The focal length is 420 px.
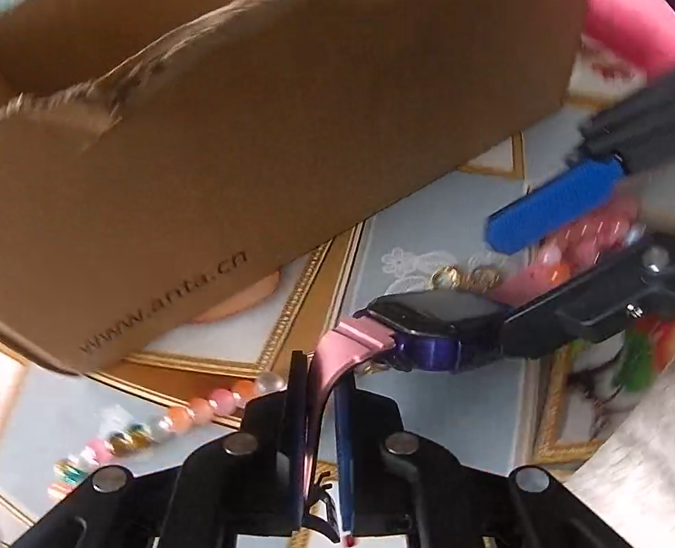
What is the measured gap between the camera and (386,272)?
0.529 ft

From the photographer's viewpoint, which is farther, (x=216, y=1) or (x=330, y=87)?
(x=216, y=1)

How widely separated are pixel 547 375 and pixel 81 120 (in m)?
0.161

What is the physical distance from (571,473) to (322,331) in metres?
0.103

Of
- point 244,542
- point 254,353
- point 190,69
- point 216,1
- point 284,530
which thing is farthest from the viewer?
point 216,1

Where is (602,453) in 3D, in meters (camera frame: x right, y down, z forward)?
(0.093, 0.063, 0.117)

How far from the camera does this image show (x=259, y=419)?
8.9cm

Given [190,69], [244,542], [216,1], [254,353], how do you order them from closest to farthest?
[190,69] → [244,542] → [254,353] → [216,1]

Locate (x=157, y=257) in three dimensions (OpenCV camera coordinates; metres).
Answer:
(-0.058, -0.005, 0.128)

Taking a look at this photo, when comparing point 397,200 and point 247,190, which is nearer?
point 247,190

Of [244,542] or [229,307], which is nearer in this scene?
[244,542]

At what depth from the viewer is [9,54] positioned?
0.617 feet

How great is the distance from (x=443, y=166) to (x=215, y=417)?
141 millimetres

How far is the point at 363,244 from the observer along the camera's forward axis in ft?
0.553

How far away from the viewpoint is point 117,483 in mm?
63

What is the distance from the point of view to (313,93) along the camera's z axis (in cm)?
11.7

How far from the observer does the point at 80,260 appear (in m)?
0.111

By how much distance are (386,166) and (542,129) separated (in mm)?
106

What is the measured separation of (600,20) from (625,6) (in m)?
0.031

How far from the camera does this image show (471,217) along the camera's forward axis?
0.563 ft

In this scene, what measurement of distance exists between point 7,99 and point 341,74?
0.215m

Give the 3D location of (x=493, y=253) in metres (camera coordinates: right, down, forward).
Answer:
(0.063, -0.008, 0.161)

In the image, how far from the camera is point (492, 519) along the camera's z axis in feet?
0.209
